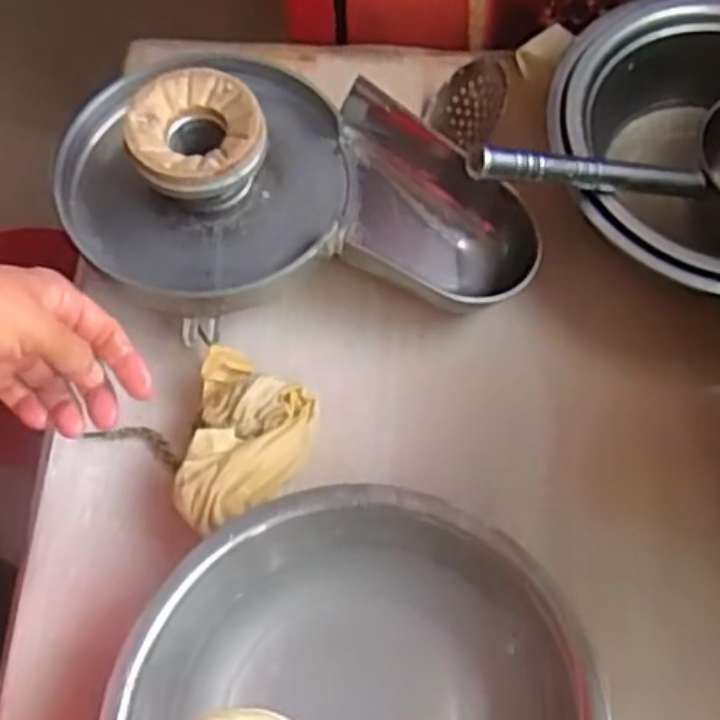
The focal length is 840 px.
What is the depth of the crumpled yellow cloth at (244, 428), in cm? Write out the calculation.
Edge pixels: (243, 355), (199, 533)
True size ≈ 14.1 cm
Size in the image = √((243 - 199)² + (533 - 355)²) = 183 px
Distance from the camera = focal length × true size / size in the image = 840 × 14.1 / 183 = 64.7 cm
